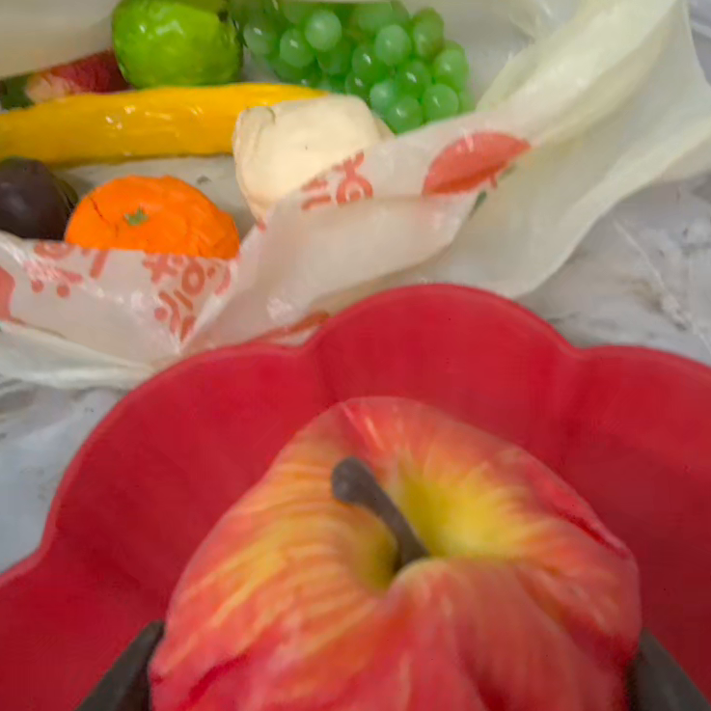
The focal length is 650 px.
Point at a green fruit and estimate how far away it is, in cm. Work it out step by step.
Location: (177, 36)
Endpoints: (113, 35), (236, 29)
Size in the image = √((236 − 113)² + (35 − 29)²) = 123 px
Physical size ≈ 6.3 cm
Distance from the camera = focal length × physical size ÷ size in the image = 650 × 6.3 ÷ 123 = 33.3 cm
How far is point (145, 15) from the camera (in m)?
0.328
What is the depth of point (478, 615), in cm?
7.2
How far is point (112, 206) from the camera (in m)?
0.255
